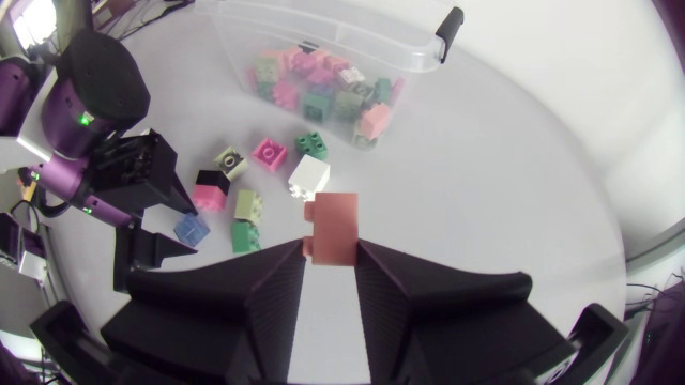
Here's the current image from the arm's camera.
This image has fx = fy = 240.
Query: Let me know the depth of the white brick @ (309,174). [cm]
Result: 26.3 centimetres
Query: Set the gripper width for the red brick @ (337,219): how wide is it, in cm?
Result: 1.9 centimetres
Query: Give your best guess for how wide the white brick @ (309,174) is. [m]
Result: 0.037 metres
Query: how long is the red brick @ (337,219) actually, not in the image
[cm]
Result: 3.1 centimetres
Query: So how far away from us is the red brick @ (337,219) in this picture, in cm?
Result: 10.3 centimetres
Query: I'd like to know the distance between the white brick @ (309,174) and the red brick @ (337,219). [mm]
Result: 164 millimetres
